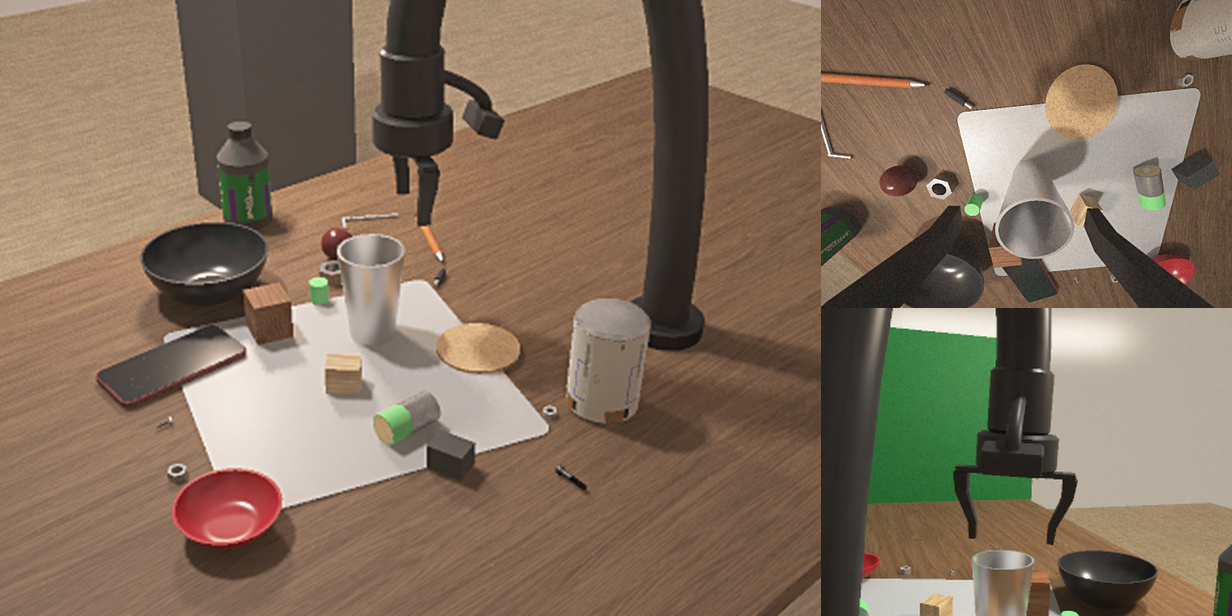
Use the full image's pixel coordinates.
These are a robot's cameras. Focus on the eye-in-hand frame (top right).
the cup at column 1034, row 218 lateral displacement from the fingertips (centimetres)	right: 1.1
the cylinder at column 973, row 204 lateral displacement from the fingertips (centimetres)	left: 7.4
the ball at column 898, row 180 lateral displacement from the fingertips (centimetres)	left: 16.3
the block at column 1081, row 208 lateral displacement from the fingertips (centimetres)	right: 8.5
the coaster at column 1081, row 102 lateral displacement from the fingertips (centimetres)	right: 7.3
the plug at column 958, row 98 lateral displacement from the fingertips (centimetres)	left: 8.3
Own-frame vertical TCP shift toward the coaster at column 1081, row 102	up
